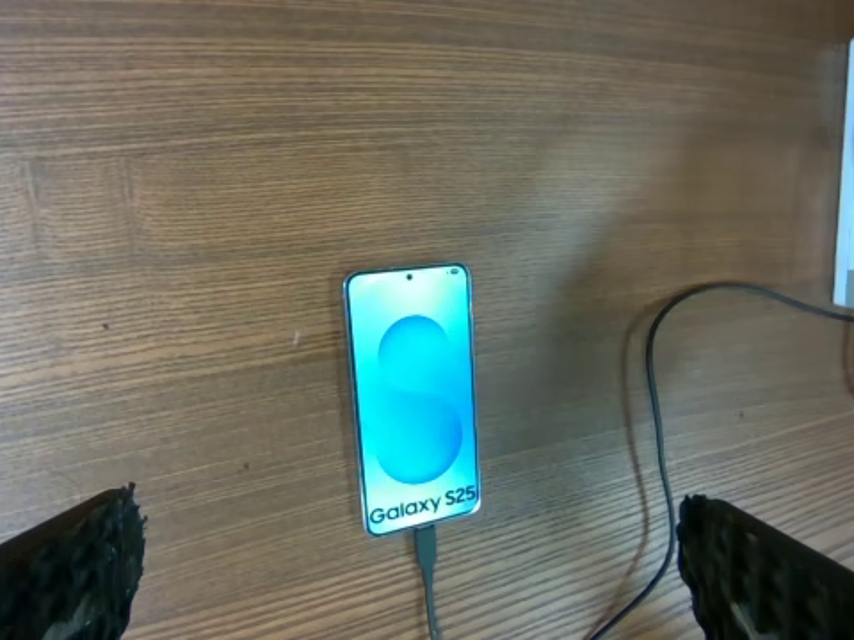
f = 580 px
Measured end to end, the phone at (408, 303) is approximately 14.3cm.
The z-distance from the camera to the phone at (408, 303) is 30.5cm.
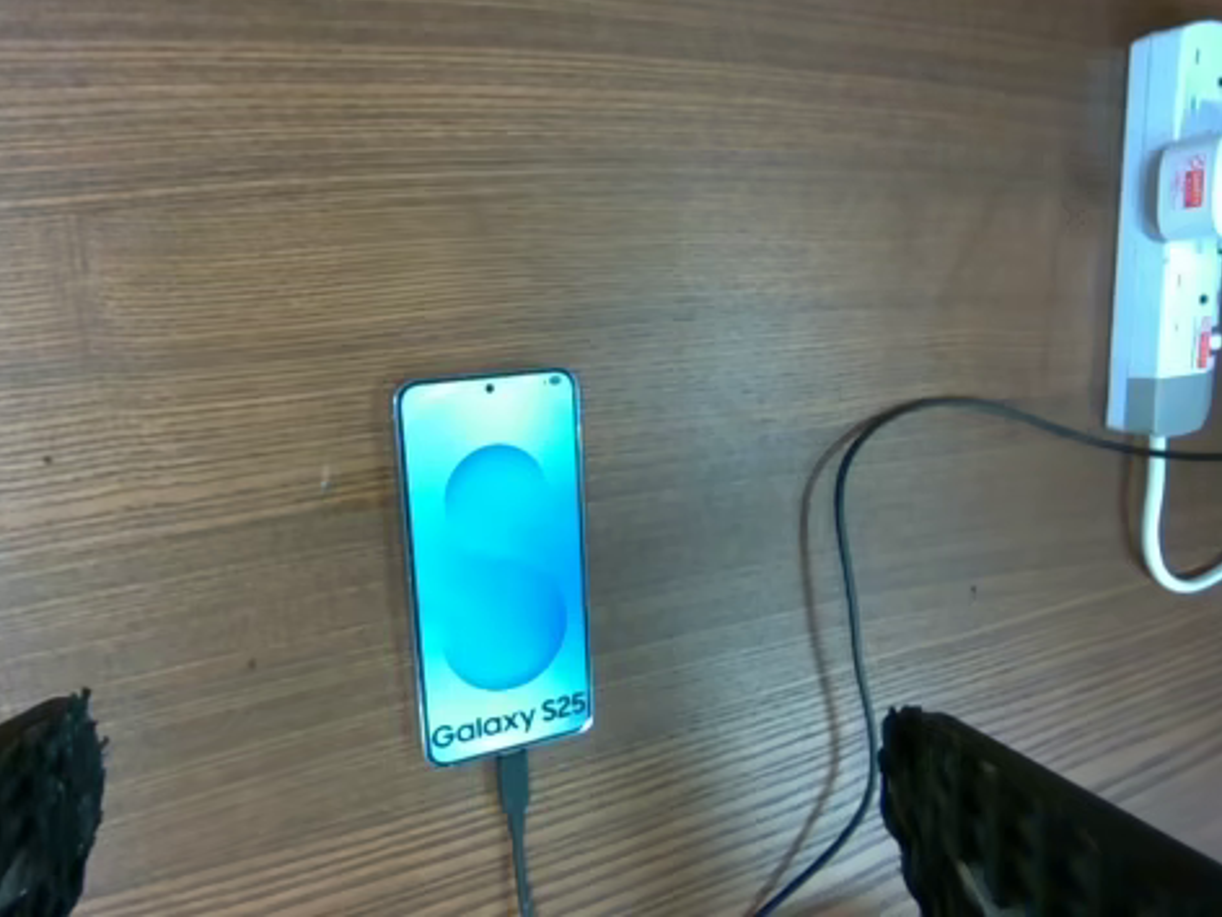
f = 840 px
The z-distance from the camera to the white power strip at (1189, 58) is 41.2cm.
